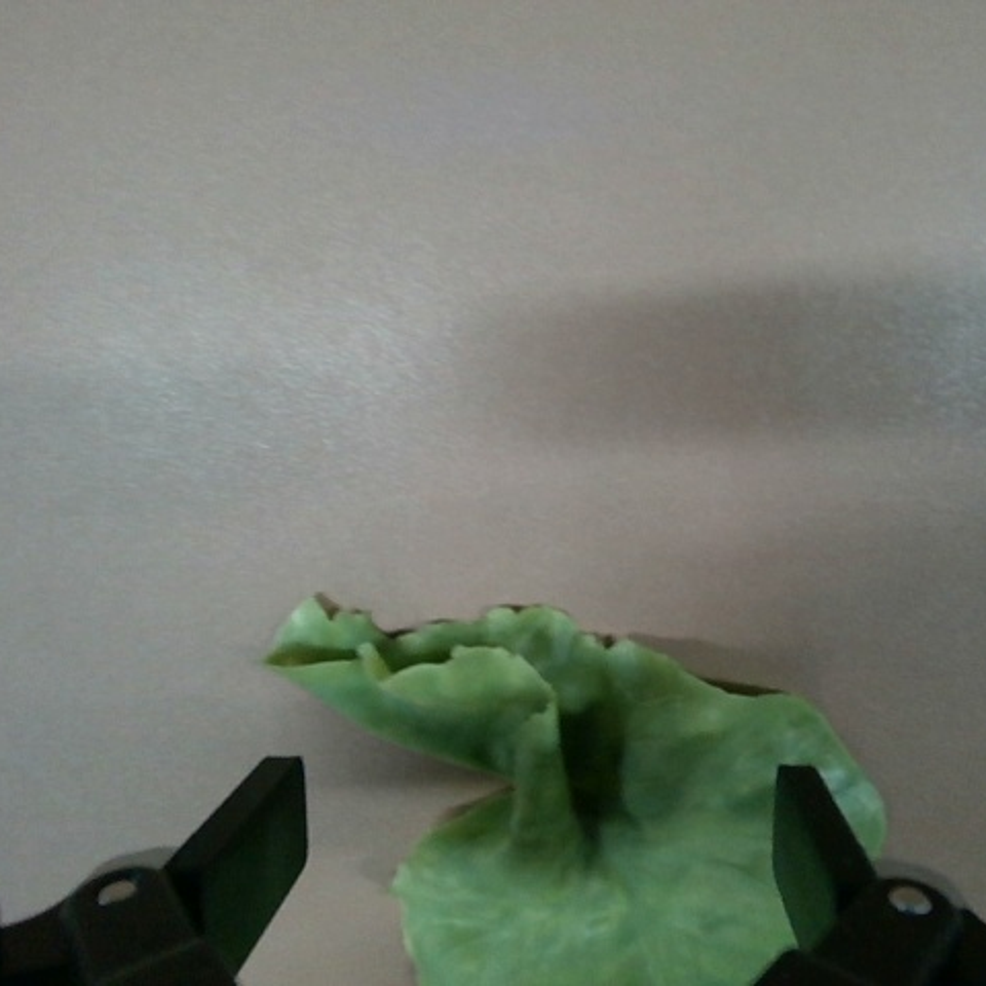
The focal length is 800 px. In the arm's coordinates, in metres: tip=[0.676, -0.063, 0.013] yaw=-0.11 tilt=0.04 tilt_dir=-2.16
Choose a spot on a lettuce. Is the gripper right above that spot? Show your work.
Lettuce: pixel (650, 843)
Going straight down, the gripper lands at: (542, 797)
Offset right in the picture ≈ 0.023 m
Offset up in the picture ≈ -0.015 m
Picture right, in the arm's axes = (cos(yaw), sin(yaw)) = (cos(-0.11), sin(-0.11)) = (0.994, -0.110)
Picture up, in the arm's axes = (-sin(yaw), cos(yaw)) = (0.110, 0.994)
Move = offset right × picture right + offset up × picture up = 0.023 × (0.994, -0.110) + (-0.015) × (0.110, 0.994) = (0.021, -0.017) m
New position = tip + move = (0.676, -0.063) + (0.021, -0.017) = (0.697, -0.080) m
Distance to move = √(0.021² + (-0.017)²) = 0.027 m
Lined up (within 0.02 m)? 0.027 ≥ 0.02, so no
